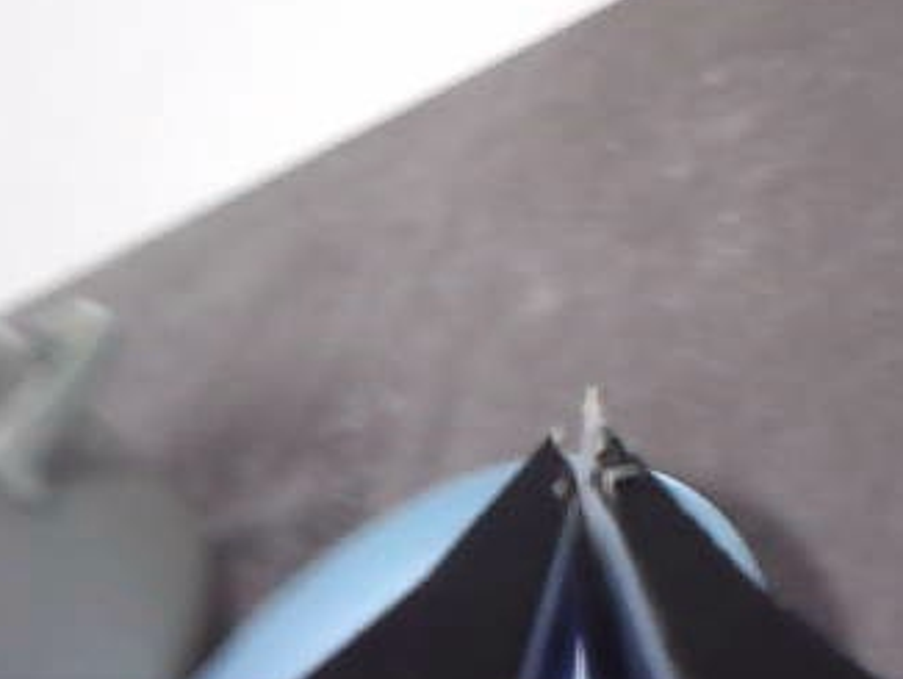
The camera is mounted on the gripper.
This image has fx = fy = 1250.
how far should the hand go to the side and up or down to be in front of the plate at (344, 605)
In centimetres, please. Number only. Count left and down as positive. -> [+7.2, +17.4]
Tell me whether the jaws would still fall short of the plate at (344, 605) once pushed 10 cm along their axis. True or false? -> true
